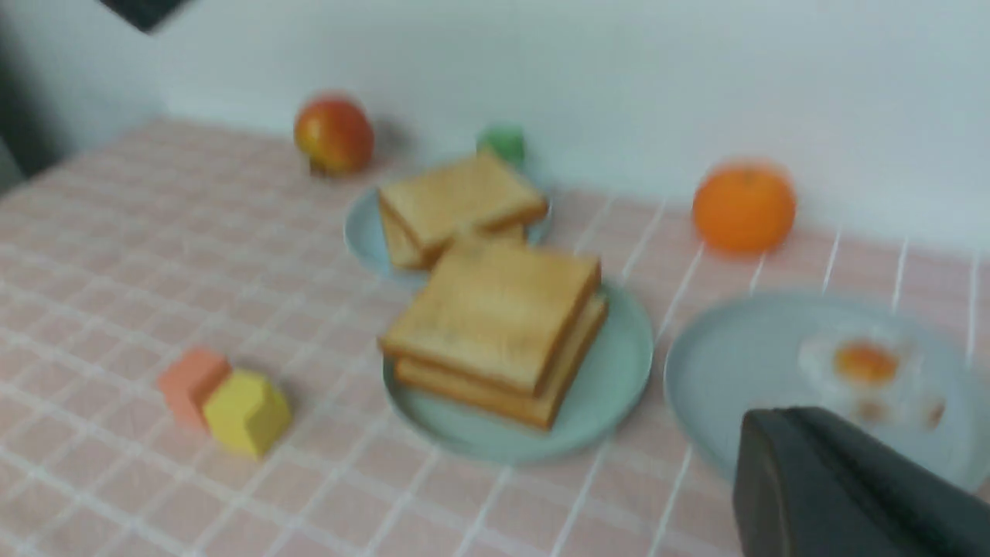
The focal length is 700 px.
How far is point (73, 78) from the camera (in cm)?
101.1
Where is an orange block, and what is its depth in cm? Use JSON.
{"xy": [190, 380], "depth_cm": 47.5}
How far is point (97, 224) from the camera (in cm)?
74.0
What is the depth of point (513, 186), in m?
0.624
